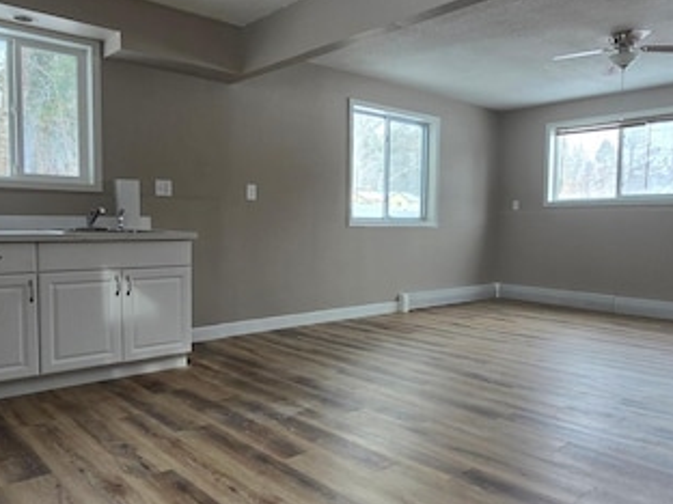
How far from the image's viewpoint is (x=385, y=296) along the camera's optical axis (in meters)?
6.11

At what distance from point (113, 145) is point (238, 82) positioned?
1.22 meters

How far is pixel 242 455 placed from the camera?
238 cm

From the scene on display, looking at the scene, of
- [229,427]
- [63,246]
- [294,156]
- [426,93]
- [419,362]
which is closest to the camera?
[229,427]

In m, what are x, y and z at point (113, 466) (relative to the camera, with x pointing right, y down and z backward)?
(-0.90, 0.87, -2.28)

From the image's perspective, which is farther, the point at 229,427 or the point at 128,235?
the point at 128,235

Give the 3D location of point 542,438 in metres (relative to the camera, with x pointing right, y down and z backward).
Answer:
(0.96, 0.86, -2.56)

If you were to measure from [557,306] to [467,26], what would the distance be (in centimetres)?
380

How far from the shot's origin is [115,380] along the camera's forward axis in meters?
3.55

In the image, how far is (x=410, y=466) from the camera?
89.2 inches

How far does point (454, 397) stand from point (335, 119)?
327cm

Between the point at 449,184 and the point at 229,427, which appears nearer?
the point at 229,427

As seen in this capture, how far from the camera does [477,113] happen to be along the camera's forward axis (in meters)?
7.08

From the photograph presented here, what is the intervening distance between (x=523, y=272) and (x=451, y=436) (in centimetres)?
508

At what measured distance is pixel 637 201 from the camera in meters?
6.16

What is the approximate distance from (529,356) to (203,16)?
3463mm

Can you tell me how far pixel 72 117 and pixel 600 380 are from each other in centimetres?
393

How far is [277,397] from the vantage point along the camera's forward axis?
3167 millimetres

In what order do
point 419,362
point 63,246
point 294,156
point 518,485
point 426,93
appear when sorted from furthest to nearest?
point 426,93
point 294,156
point 419,362
point 63,246
point 518,485

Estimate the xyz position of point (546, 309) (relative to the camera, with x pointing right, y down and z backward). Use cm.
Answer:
(248, 67, -651)

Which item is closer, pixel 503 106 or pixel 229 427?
pixel 229 427

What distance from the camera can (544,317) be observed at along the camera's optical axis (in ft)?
19.3

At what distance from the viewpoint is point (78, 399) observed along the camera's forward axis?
3159 mm
